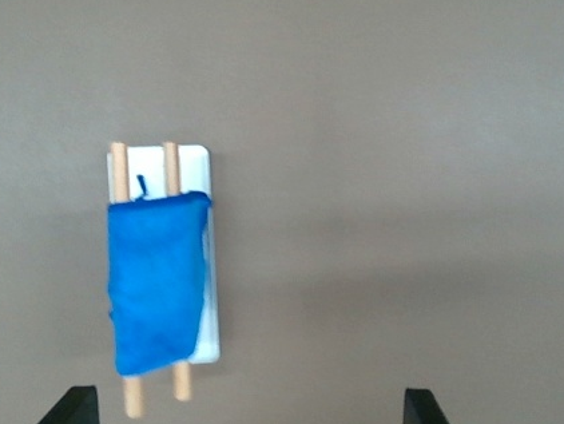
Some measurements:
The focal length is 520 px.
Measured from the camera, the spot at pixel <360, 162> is 595 mm away.
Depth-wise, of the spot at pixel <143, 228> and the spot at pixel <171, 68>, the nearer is the spot at pixel <143, 228>.
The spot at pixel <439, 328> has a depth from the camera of 615 mm.
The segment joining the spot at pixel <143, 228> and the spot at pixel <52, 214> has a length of 178 mm.
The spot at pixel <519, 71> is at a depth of 612 mm.
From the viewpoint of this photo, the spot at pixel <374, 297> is 604 mm away.
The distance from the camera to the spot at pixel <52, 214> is 559 mm.
